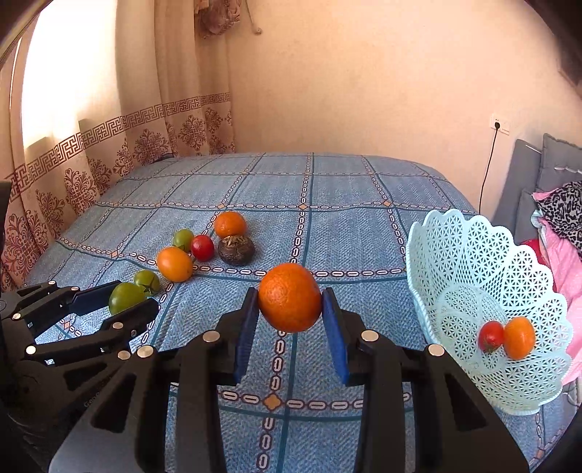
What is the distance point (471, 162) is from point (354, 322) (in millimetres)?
1400

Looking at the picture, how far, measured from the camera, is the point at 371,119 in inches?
37.43

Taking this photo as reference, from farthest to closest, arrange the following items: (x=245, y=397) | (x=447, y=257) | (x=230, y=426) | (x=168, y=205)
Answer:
1. (x=168, y=205)
2. (x=447, y=257)
3. (x=245, y=397)
4. (x=230, y=426)

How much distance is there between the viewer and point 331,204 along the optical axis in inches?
12.92

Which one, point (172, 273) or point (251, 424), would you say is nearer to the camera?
point (251, 424)

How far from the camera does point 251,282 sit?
220 millimetres

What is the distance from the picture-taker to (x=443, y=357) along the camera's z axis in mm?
56

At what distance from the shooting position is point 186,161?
53.3 cm

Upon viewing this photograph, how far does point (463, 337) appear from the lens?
0.134 meters

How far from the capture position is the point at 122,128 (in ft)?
1.453

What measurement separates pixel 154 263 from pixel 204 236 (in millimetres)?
80

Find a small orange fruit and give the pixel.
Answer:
[519, 336]

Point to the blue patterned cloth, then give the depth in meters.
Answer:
(346, 189), 0.357 meters

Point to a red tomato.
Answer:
[490,336]

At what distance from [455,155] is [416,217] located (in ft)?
3.512

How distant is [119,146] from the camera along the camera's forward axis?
451 millimetres

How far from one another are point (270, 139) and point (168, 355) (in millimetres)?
1196

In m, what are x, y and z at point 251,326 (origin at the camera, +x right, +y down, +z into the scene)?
(-0.017, 0.040, 0.096)

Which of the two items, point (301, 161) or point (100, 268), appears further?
point (301, 161)

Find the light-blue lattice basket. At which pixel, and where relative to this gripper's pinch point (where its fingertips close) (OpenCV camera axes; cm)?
[473, 262], offset (20.8, -1.0, 5.9)

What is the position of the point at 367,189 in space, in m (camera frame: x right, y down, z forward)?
(0.134, -0.084, 0.355)
